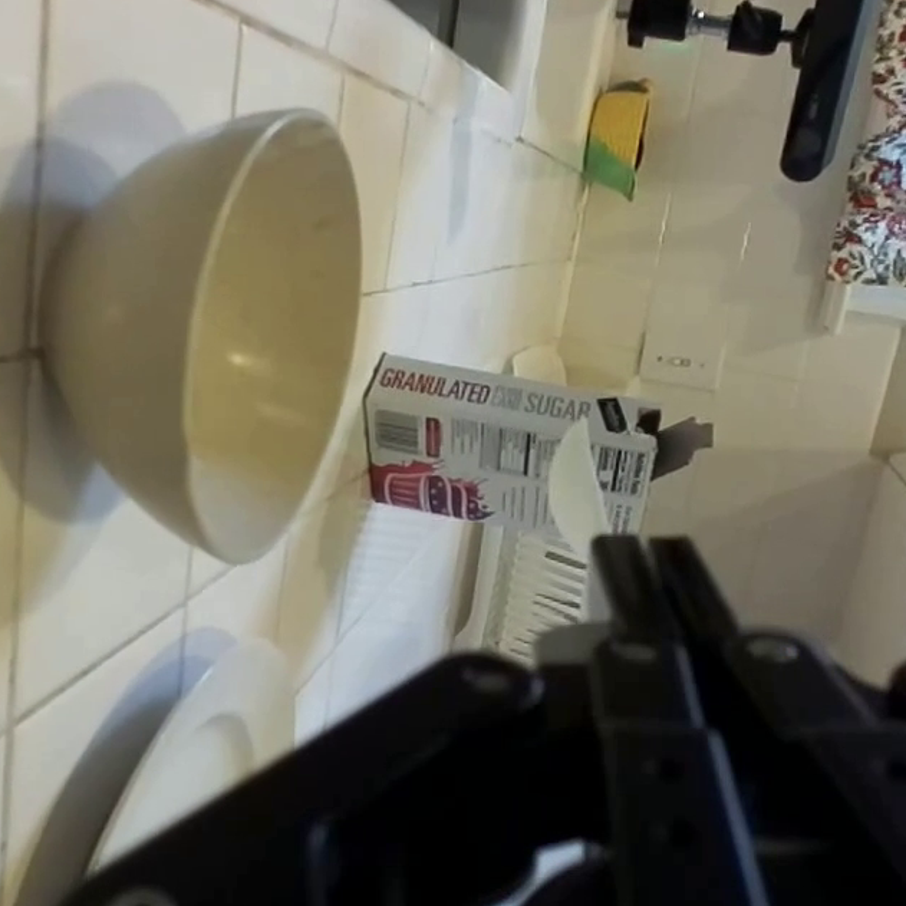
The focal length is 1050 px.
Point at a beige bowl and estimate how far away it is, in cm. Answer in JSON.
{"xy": [221, 412], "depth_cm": 33.4}
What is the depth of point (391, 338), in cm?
63.1
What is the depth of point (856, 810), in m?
0.092
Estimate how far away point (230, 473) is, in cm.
32.6
